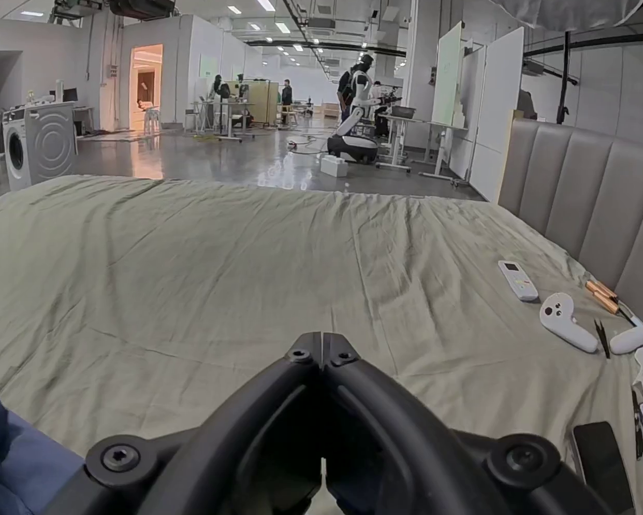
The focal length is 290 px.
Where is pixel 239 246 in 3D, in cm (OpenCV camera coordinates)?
(-17.2, -2.1, 60.6)

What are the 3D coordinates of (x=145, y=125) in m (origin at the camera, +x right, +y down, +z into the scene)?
(-4.133, -2.906, 5.525)

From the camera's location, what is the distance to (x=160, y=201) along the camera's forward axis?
2.616ft

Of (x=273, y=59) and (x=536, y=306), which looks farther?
(x=273, y=59)

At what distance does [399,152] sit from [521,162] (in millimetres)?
3542

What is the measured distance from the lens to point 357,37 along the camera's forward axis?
5924 mm

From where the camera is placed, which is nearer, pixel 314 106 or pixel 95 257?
pixel 95 257

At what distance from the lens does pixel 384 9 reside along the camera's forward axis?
5192 millimetres

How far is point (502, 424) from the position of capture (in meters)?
0.27

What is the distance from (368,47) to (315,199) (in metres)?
6.95

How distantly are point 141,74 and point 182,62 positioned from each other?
1407 millimetres

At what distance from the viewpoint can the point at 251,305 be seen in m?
0.45

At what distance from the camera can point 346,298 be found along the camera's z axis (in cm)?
48.3

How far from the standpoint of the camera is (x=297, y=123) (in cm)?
641.4

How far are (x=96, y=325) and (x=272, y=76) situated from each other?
7.41 metres

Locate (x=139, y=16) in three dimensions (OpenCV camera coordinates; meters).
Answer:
(-4.455, -5.483, 4.431)

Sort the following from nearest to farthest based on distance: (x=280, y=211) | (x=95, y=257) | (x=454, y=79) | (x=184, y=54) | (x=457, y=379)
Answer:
(x=457, y=379)
(x=95, y=257)
(x=280, y=211)
(x=454, y=79)
(x=184, y=54)

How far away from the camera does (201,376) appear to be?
318 mm

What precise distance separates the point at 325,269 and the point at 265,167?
3.23m

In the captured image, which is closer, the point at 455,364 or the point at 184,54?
the point at 455,364

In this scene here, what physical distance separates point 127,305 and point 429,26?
643.8 cm

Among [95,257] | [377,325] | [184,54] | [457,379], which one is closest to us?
[457,379]

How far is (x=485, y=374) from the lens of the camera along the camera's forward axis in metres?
0.34
